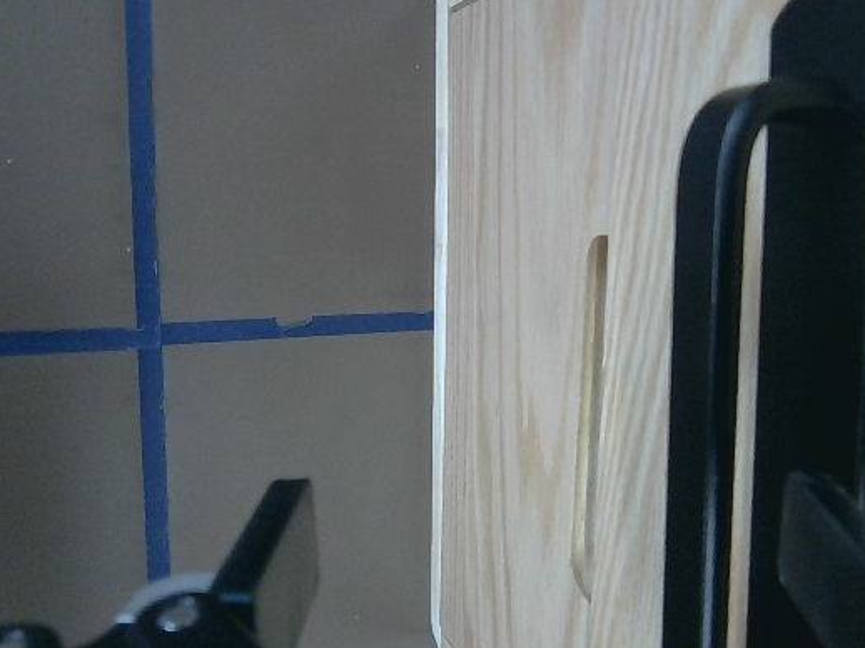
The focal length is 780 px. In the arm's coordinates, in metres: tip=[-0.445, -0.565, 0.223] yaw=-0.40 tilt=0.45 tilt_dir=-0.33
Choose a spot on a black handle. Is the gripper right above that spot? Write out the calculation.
Black handle: at (820, 331)
Going straight down, the gripper lands at: (314, 322)
Error right in the picture ≈ 0.059 m
Error up in the picture ≈ 0.032 m
Picture right, in the arm's axes = (cos(yaw), sin(yaw)) = (cos(-0.40), sin(-0.40)) = (0.921, -0.389)
Picture up, in the arm's axes = (-sin(yaw), cos(yaw)) = (0.389, 0.921)
Move = error right · picture right + error up · picture up = 0.059 · (0.921, -0.389) + 0.032 · (0.389, 0.921) = (0.067, 0.007) m
Goal = tip + move = (-0.445, -0.565) + (0.067, 0.007) = (-0.378, -0.558) m
Distance to move = √(0.067² + 0.007²) = 0.067 m
Lined up (within 0.02 m)? 0.067 ≥ 0.02, so no
